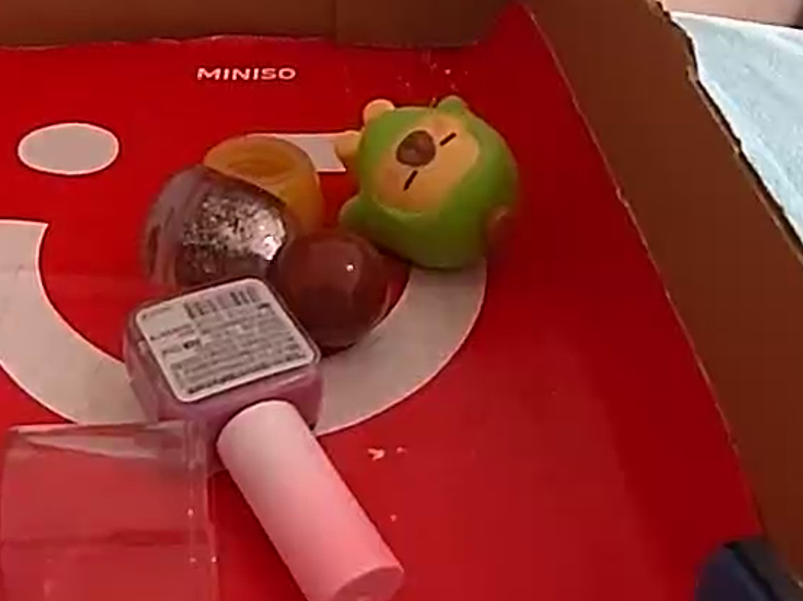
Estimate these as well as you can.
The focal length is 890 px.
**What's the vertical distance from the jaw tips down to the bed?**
~3.4 centimeters

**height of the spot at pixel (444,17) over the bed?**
~2.0 centimeters

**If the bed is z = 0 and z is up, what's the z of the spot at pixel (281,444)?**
~2.0 centimeters

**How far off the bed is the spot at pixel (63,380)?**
~0.0 centimeters

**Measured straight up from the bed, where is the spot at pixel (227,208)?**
~3.0 centimeters

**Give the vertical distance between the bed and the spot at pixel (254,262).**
~2.3 centimeters

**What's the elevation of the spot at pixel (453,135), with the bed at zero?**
~3.7 centimeters

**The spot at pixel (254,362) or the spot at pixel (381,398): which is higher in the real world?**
the spot at pixel (254,362)

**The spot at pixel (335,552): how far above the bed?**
~1.9 centimeters

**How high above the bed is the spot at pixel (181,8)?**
~2.0 centimeters

